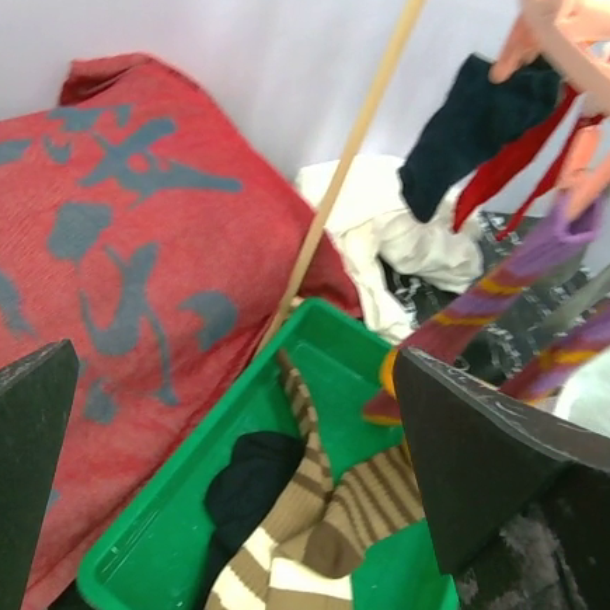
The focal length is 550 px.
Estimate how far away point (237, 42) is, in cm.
66.4
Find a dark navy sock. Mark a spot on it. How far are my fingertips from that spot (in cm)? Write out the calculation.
Where the fingertips would meet: pixel (237, 363), depth ≈ 14.9 cm
Dark navy sock: pixel (250, 484), depth ≈ 48.7 cm
Forward = object depth − fingertip depth = 48.7 − 14.9 = 33.8 cm
Right of the fingertips ≈ 0.7 cm
Down from the fingertips ≈ 15.2 cm
Straight-line distance = √(forward² + right² + down²) = √(33.8² + 0.7² + 15.2²) = 37.1 cm
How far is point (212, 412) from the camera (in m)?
0.480
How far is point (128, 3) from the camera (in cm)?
60.9
